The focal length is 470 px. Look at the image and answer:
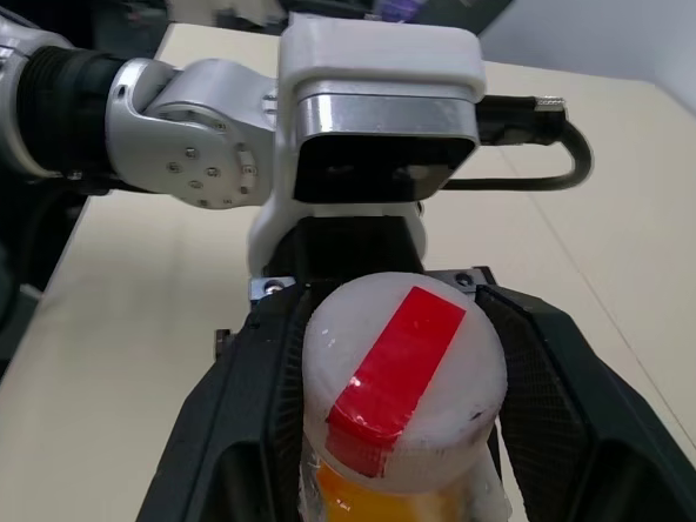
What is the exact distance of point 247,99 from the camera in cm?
19.8

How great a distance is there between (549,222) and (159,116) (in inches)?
13.66

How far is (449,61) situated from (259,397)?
0.076m

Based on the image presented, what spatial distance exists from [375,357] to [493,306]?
0.030m

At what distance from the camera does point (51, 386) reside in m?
0.234

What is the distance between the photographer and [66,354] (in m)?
0.247

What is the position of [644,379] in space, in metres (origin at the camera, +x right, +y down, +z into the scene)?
(0.203, 0.081, 0.315)

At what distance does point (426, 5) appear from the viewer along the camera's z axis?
97.8 cm

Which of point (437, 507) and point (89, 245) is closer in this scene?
point (437, 507)

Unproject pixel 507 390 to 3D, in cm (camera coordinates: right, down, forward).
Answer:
(2.9, 2.4, 8.6)

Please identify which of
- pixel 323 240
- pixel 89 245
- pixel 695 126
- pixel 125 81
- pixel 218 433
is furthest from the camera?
pixel 695 126

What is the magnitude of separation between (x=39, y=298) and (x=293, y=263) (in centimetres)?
20.9

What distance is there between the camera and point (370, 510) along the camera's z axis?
0.087 m

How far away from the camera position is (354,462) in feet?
0.252

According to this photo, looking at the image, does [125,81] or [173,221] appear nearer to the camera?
[125,81]

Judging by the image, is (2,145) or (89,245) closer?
(2,145)

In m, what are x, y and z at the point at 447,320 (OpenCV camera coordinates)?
(0.018, 0.011, 0.084)

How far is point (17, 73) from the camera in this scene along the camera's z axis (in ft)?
0.631

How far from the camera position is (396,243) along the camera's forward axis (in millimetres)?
136

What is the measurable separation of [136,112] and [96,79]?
2.8 centimetres

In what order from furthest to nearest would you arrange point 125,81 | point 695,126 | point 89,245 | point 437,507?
point 695,126, point 89,245, point 125,81, point 437,507

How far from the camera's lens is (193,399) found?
0.067 meters

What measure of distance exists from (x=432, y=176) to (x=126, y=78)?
0.151 meters
